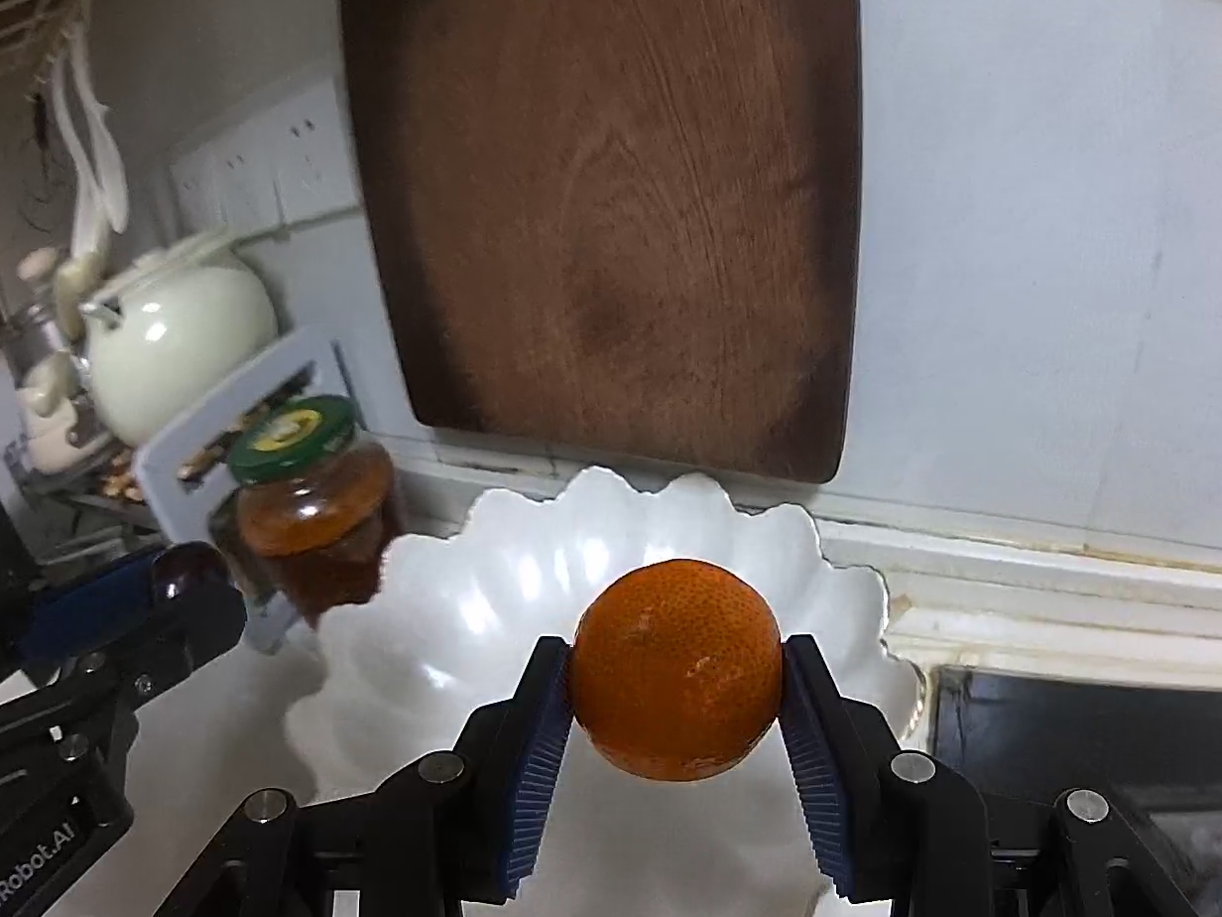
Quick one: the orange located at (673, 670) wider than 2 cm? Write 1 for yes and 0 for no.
1

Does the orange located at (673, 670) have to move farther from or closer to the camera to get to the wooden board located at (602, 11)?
Farther.

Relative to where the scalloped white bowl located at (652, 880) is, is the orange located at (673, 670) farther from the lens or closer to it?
Closer.

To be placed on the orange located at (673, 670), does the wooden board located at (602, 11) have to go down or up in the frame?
Down.

